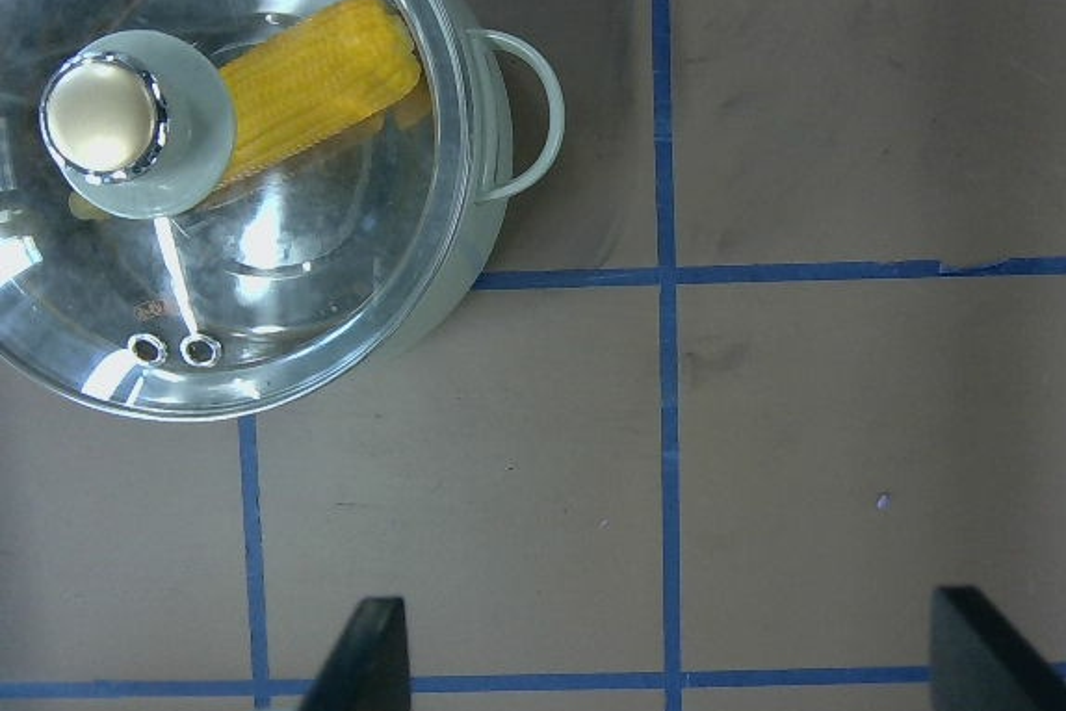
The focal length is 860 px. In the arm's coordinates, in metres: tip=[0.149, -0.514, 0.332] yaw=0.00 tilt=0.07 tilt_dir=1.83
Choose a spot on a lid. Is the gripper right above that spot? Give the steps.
Lid: pixel (171, 292)
Going straight down, the gripper lands at: (632, 381)
Gap right in the image ~ -0.214 m
Gap up in the image ~ 0.057 m
Image right, in the arm's axes = (cos(yaw), sin(yaw)) = (cos(0.00), sin(0.00)) = (1.000, 0.000)
Image up, in the arm's axes = (-sin(yaw), cos(yaw)) = (0.000, 1.000)
Move = gap right * image right + gap up * image up = -0.214 * (1.000, 0.000) + 0.057 * (0.000, 1.000) = (-0.214, 0.057) m
Target = tip + move = (0.149, -0.514) + (-0.214, 0.057) = (-0.065, -0.457) m
Distance to move = sqrt((-0.214)**2 + 0.057**2) = 0.221 m
Lined up (within 0.02 m)? 0.221 >= 0.02, so no
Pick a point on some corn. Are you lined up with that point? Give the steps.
Corn: pixel (344, 65)
Going straight down, the gripper lands at: (632, 381)
Gap right in the image ~ -0.129 m
Gap up in the image ~ 0.157 m
Image right, in the arm's axes = (cos(yaw), sin(yaw)) = (cos(0.00), sin(0.00)) = (1.000, 0.000)
Image up, in the arm's axes = (-sin(yaw), cos(yaw)) = (0.000, 1.000)
Move = gap right * image right + gap up * image up = -0.129 * (1.000, 0.000) + 0.157 * (0.000, 1.000) = (-0.129, 0.157) m
Target = tip + move = (0.149, -0.514) + (-0.129, 0.157) = (0.020, -0.357) m
Distance to move = sqrt((-0.129)**2 + 0.157**2) = 0.203 m
Lined up (within 0.02 m)? 0.203 >= 0.02, so no
